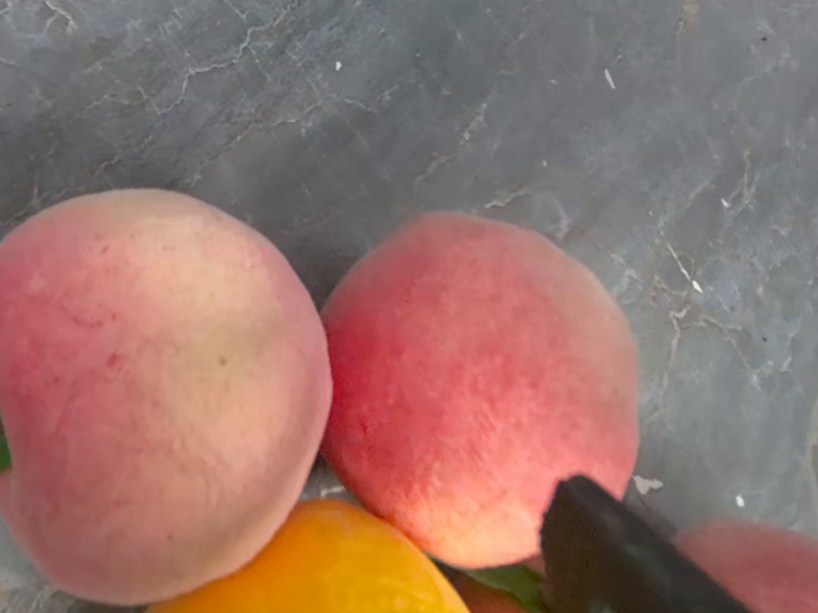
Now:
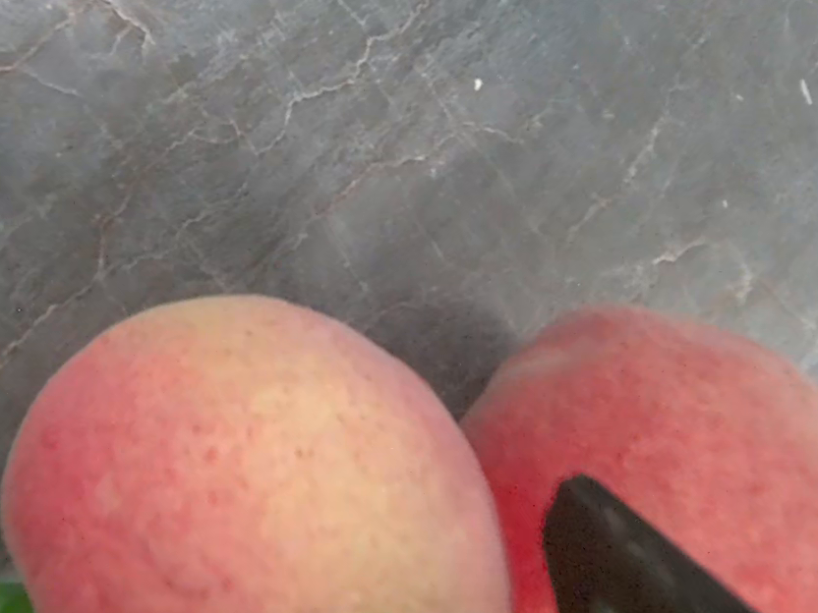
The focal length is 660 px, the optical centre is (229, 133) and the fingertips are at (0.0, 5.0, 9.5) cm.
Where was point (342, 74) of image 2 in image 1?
[228, 54]
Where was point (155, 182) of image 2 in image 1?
[78, 132]
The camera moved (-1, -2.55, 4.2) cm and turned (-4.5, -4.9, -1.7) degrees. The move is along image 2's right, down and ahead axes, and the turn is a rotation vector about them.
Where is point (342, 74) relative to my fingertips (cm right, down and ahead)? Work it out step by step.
Same point in image 1: (228, 54)
Lens distortion: small
Without the rotation = (228, 54) rotated by (4.5, 4.9, 1.7) degrees = (288, 1)
Parallax in y = 1 − 74 = -73 px
Pixels from centre = 1 − 133 = -132 px
Depth = (focal length × move down − pixels from centre × move ahead) / parallax = (660 × (-2.55) − (-132) × 4.2) / (-73) = (-1683 − (-554.4)) / (-73) = -1128.6 / (-73) = 15.5 cm
Right of the camera = (x − centre x) × depth / focal length = (342 − 229) × 15.5 / 660 = 2.7 cm
Down from the camera = (y − centre y) × depth / focal length = (74 − 133) × 15.5 / 660 = -1.4 cm
From the fingertips = (right, down, depth) − fingertips = (2.7, -1.4, 15.5) − (0.0, 5.0, 9.5) = (2.7, -6.4, 6.0) cm
Between the fingers? no
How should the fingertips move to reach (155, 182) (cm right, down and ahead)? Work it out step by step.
Same point in image 1: (78, 132)
Lens distortion: small
Without the rotation = (78, 132) rotated by (4.5, 4.9, 1.7) degrees = (137, 77)
Parallax in y = 77 − 182 = -105 px
Pixels from centre = 77 − 133 = -56 px
Depth = (focal length × move down − pixels from centre × move ahead) / parallax = (660 × (-2.55) − (-56) × 4.2) / (-105) = (-1683 − (-235.2)) / (-105) = -1447.8 / (-105) = 13.8 cm
Right of the camera = (x − centre x) × depth / focal length = (155 − 229) × 13.8 / 660 = -1.5 cm
Down from the camera = (y − centre y) × depth / focal length = (182 − 133) × 13.8 / 660 = 1.0 cm
From the fingertips = (right, down, depth) − fingertips = (-1.5, 1.0, 13.8) − (0.0, 5.0, 9.5) = (-1.5, -4.0, 4.3) cm
Between the fingers? no
